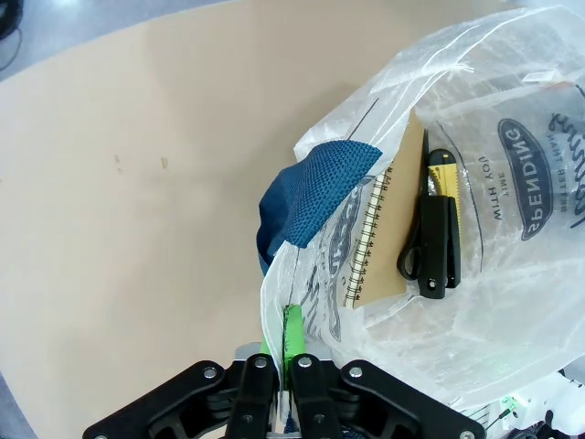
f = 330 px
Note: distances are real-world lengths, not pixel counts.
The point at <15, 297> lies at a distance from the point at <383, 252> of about 0.471 metres.
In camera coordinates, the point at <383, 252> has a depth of 0.223 metres.
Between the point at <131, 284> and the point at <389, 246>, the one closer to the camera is the point at <389, 246>.
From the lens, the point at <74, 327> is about 0.353 metres away.
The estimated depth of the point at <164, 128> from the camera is 0.355 metres.
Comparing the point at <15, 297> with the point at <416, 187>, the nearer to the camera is the point at <416, 187>.
